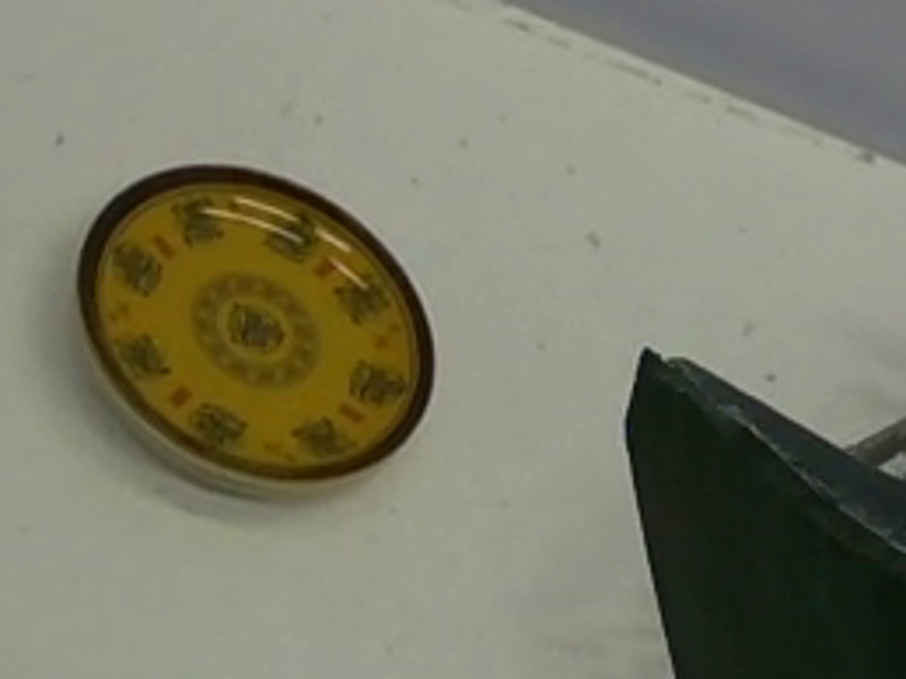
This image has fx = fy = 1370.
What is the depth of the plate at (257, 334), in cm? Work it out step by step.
Actual span ~ 14.9 cm
Edge pixels: (119, 195), (382, 457)
Apparent span = sqrt((382 - 119)**2 + (457 - 195)**2) = 371 px
Distance from the camera = focal length * actual span / apparent span = 1370 * 14.9 / 371 = 55.0 cm
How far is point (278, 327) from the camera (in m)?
0.559
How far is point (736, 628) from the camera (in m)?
0.115
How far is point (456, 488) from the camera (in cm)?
56.0
